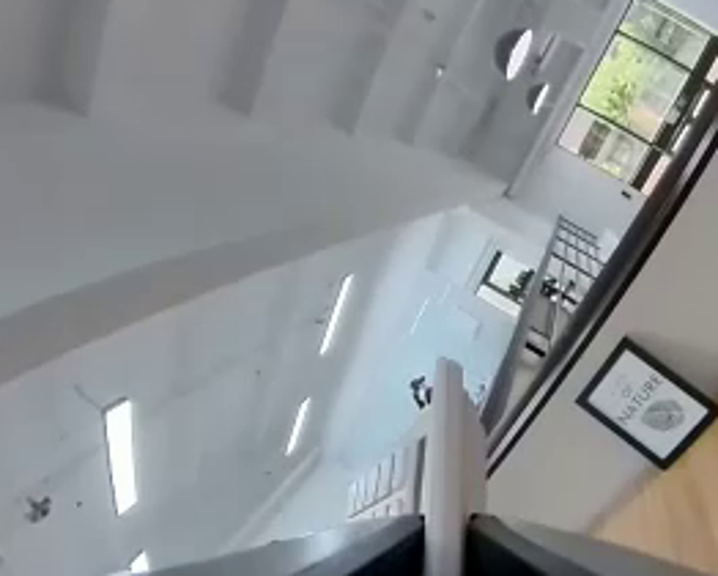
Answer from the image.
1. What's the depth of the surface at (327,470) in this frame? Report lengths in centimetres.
647.3 cm.
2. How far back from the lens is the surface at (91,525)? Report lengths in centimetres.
360.7 cm.
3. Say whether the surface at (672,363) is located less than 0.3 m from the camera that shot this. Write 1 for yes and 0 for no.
0
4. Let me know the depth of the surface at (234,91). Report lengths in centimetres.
317.2 cm.
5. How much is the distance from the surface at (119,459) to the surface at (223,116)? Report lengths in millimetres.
2632 mm.
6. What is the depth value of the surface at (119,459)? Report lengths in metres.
2.716 m.
